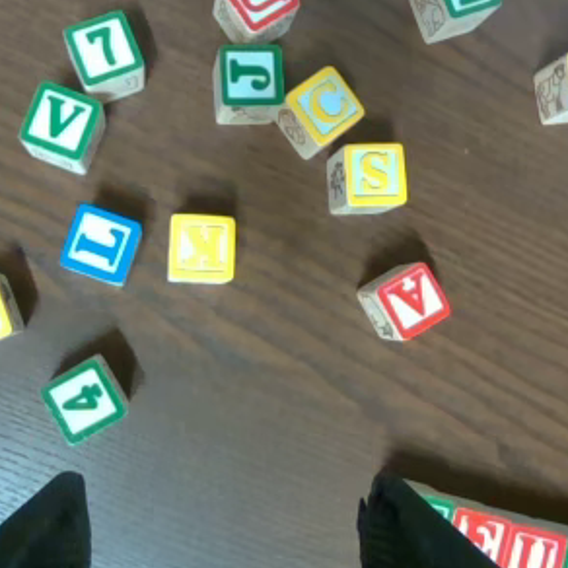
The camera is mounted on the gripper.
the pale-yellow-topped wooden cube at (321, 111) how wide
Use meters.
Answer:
About 0.037 metres across.
